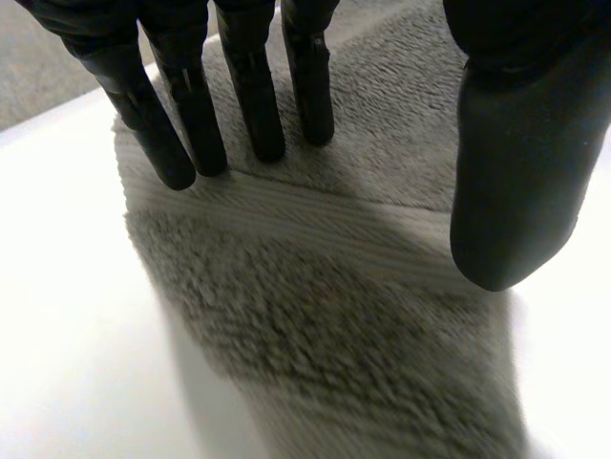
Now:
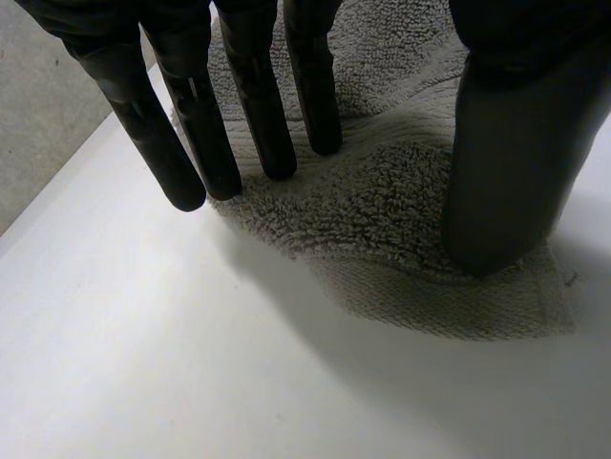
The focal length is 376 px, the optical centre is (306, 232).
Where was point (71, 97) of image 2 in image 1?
[56, 60]
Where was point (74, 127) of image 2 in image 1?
[48, 90]
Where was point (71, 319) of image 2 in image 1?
out of view
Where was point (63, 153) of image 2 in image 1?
[25, 110]
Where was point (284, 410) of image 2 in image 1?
out of view
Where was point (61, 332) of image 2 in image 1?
out of view
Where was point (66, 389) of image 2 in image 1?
out of view
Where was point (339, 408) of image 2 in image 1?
out of view
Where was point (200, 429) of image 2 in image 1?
out of view
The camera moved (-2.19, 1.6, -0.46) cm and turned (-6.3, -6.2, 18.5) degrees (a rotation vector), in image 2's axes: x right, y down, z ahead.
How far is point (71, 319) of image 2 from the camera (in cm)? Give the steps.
Match in image 1: out of view, so can't triangulate
Depth ≈ 23.3 cm
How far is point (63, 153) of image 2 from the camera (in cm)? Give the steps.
Match in image 1: (25, 110)
Lens distortion: small
Without the rotation = (25, 110) rotated by (6.3, 6.2, -18.5) degrees = (48, 161)
Shift in x = 48 − 63 = -15 px
Pixels from centre = 48 − 306 = -258 px
Depth = (focal length × move right − pixels from centre × move ahead) ÷ shift = (376 × (-2.19) − (-258) × (-0.46)) ÷ (-15) = (-823.44 − 118.68) ÷ (-15) = -942.12 ÷ (-15) = 62.8 cm
